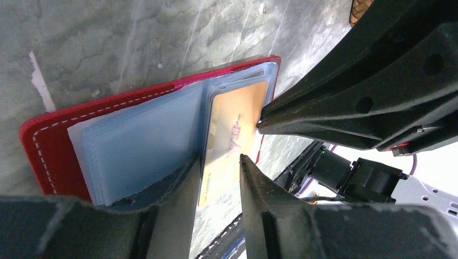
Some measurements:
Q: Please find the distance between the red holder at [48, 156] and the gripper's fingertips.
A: 90 millimetres
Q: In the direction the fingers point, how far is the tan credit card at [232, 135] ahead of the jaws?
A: 14 millimetres
